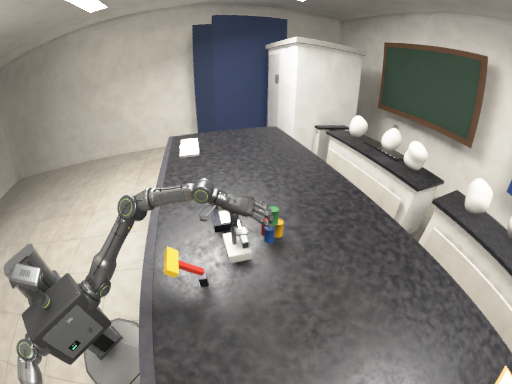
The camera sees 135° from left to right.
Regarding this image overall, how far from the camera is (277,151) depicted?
2.187 metres

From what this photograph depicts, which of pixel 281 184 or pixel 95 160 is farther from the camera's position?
pixel 95 160

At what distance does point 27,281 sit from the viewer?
16.31 inches

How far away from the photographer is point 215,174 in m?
1.747

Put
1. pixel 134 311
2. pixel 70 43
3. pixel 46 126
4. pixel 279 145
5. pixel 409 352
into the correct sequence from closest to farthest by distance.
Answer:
1. pixel 409 352
2. pixel 134 311
3. pixel 279 145
4. pixel 70 43
5. pixel 46 126

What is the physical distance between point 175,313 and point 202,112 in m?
4.228

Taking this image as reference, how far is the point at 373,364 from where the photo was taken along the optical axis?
0.527m

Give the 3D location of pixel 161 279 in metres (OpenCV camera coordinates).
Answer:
(-0.432, 0.400, 0.875)

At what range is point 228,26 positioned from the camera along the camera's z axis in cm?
345.2

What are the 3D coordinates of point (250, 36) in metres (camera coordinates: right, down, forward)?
(-0.113, -3.196, 3.677)

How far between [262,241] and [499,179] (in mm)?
3605

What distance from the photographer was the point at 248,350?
24.62 inches

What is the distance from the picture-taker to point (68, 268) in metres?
1.711

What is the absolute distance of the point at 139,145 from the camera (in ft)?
15.189

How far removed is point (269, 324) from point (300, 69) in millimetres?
3281

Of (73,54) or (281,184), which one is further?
(73,54)

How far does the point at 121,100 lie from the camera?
3.954 metres

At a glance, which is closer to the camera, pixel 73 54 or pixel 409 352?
pixel 409 352

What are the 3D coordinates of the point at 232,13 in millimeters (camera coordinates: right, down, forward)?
(-519, -3941, 3648)

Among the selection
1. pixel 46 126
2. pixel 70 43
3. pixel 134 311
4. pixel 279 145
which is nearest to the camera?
pixel 134 311

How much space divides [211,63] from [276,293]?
4.327 meters

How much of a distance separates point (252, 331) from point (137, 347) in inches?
37.35

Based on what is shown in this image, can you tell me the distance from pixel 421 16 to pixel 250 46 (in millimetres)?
3515
